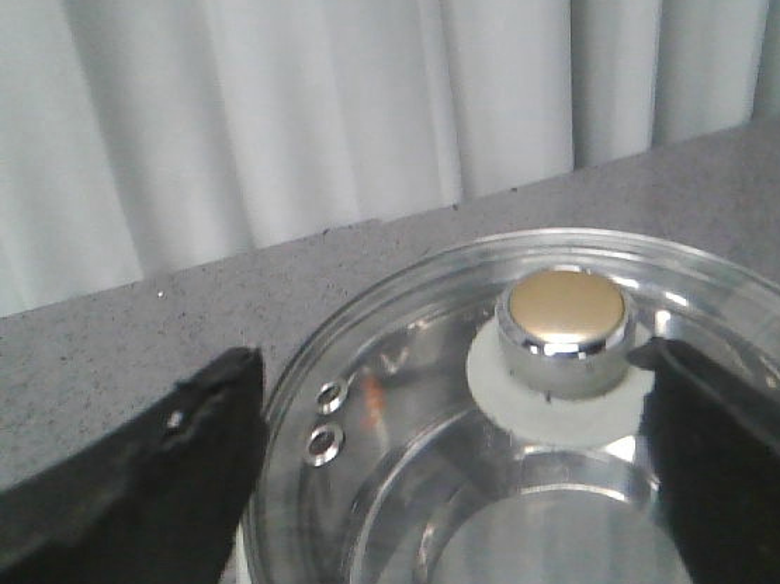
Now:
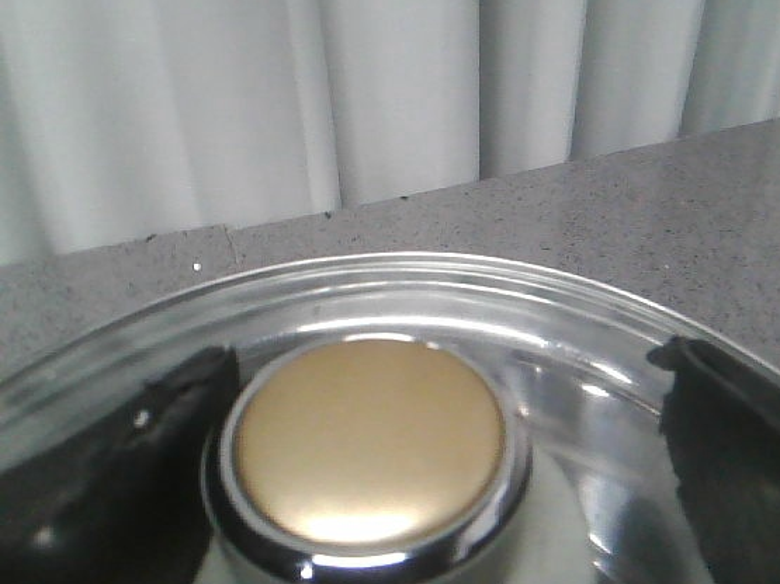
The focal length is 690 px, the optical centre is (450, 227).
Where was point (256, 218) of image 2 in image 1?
[400, 212]
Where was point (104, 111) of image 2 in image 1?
[293, 140]
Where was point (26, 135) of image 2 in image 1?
[239, 162]
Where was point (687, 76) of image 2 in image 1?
[754, 67]
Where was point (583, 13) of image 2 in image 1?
[657, 25]
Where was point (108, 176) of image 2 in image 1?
[296, 187]
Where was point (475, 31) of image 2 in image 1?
[566, 50]
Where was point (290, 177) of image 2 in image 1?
[425, 179]
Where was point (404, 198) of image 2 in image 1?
[514, 189]
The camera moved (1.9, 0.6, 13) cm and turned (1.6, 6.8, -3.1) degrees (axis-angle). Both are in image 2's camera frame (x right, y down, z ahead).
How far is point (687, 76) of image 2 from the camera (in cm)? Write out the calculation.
Same point in image 1: (754, 67)
Lens distortion: small
With the camera's turn undone = (754, 67) rotated by (-1.6, -6.8, 3.1) degrees = (666, 107)
Disparity in y = 107 - 76 = 31 px
Pixels from centre = 107 - 227 = -120 px
Depth = (focal length × move down - pixels from centre × move ahead) / disparity = (690 × 0.6 - (-120) × 13) / 31 = (414 - (-1560)) / 31 = 1974 / 31 = 63.7 cm
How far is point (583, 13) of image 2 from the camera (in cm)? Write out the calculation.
Same point in image 1: (657, 25)
Lens distortion: small
With the camera's turn undone = (657, 25) rotated by (-1.6, -6.8, 3.1) degrees = (579, 60)
Disparity in y = 60 - 13 = 47 px
Pixels from centre = 60 - 227 = -167 px
Depth = (focal length × move down - pixels from centre × move ahead) / disparity = (690 × 0.6 - (-167) × 13) / 47 = (414 - (-2171)) / 47 = 2585 / 47 = 55.0 cm
